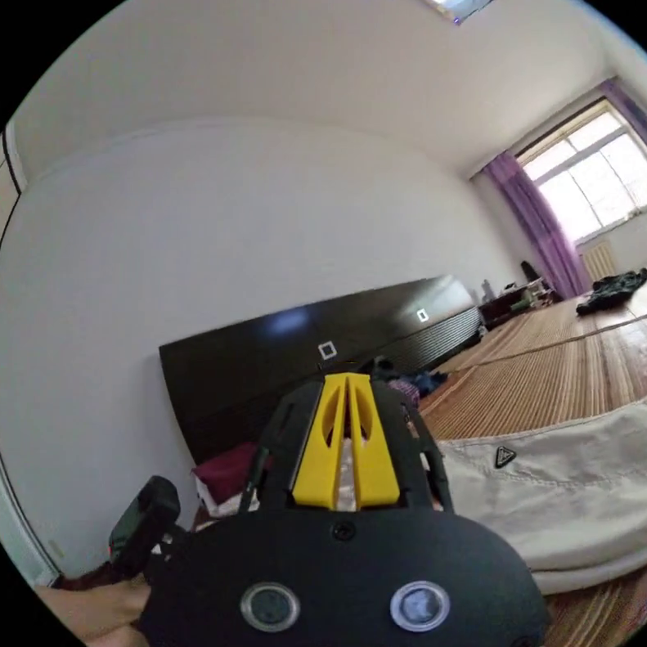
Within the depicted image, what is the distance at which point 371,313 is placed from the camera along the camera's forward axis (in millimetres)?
1341

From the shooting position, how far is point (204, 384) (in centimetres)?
89.6

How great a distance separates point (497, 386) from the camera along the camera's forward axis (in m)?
0.495

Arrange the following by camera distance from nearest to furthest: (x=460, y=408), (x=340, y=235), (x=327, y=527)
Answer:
(x=327, y=527) < (x=460, y=408) < (x=340, y=235)

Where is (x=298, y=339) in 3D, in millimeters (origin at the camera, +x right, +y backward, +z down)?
(-125, -1125, 79)

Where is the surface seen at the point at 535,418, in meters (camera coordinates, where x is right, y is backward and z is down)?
(0.381, -0.277, 0.163)

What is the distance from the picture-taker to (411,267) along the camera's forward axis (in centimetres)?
167.0

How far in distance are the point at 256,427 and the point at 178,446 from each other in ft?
1.215

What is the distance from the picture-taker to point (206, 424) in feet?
2.749

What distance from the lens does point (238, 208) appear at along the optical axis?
49.75 inches

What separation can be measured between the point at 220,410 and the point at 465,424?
2.954ft

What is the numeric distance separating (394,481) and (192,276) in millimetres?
1236

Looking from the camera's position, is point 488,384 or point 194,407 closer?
point 488,384

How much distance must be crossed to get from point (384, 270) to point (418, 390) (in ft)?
3.298

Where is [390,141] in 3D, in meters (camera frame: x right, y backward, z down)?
(0.781, -2.342, -2.333)

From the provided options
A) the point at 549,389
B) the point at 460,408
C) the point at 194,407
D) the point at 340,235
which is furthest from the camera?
the point at 340,235

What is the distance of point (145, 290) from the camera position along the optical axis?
0.933 metres

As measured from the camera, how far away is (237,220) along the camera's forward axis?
1.236m

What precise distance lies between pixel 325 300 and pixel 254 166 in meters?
1.140

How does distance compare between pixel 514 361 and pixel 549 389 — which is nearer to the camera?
pixel 549 389

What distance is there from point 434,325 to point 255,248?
125.8cm

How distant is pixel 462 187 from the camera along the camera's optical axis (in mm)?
2782

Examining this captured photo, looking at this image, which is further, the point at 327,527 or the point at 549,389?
the point at 549,389
